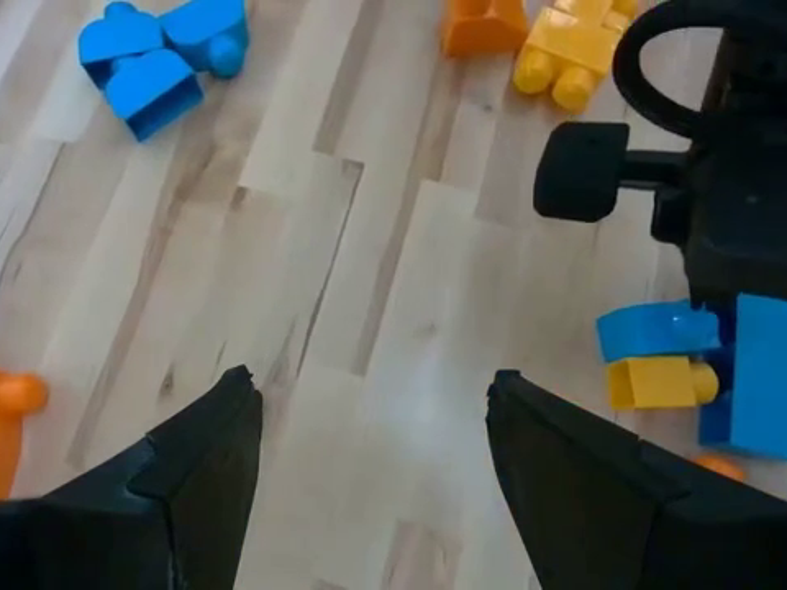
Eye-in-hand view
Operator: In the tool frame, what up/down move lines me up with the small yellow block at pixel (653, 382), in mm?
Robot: Move the gripper 103 millimetres down.
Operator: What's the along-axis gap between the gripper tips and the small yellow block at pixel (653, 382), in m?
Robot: 0.191 metres more.
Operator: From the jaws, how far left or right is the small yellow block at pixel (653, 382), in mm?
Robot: It's 189 millimetres right.
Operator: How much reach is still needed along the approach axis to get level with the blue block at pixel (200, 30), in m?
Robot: 0.348 metres from the fingertips.
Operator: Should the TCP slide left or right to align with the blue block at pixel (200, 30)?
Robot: Left, as far as I can tell.
